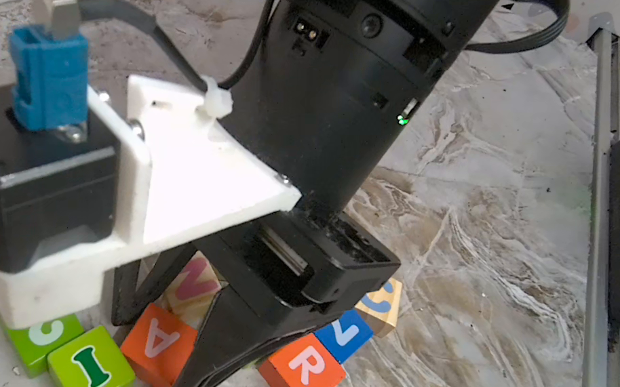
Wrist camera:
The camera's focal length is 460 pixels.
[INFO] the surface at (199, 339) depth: 16.1 centimetres
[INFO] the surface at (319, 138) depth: 15.2 centimetres
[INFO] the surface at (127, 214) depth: 10.2 centimetres
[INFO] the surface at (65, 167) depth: 8.4 centimetres
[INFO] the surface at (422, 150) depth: 40.1 centimetres
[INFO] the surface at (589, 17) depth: 67.8 centimetres
